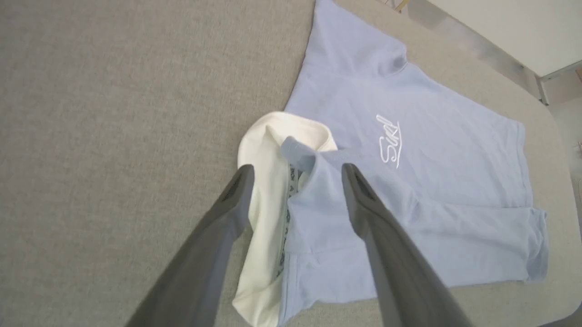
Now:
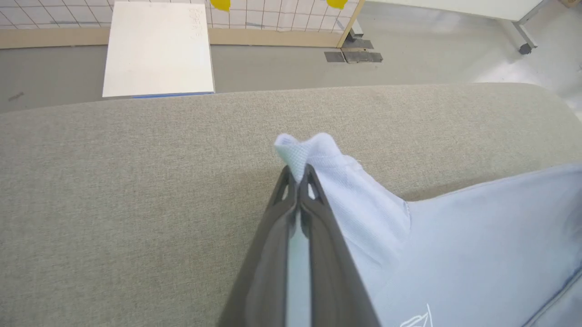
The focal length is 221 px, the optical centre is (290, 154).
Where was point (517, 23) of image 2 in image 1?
[539, 79]
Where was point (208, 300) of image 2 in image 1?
[268, 48]
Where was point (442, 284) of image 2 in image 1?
[420, 138]
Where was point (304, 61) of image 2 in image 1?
hidden
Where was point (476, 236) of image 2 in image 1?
[454, 129]
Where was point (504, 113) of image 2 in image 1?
[503, 88]
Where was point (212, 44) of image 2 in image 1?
out of view
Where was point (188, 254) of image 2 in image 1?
[263, 18]
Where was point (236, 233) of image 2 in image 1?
[297, 26]
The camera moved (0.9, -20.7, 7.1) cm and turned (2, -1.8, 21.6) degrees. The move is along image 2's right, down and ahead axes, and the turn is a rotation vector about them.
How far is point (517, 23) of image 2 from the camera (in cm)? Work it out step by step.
Match in image 1: (539, 79)
Lens distortion: too large to triangulate
Depth ≈ 116.8 cm
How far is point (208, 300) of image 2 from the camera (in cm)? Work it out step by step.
Match in image 1: (268, 48)
Lens distortion: small
Corrected for the turn = (268, 48) rotated by (-2, 1.8, -21.6) degrees = (240, 72)
Disparity in y = 72 - 300 = -228 px
Pixels from centre = 72 - 154 = -82 px
Depth = (focal length · move down - pixels from centre · move ahead) / disparity = (221 · (-20.7) - (-82) · 7.1) / (-228) = (-4574.7 - (-582.2)) / (-228) = -3992.5 / (-228) = 17.5 cm
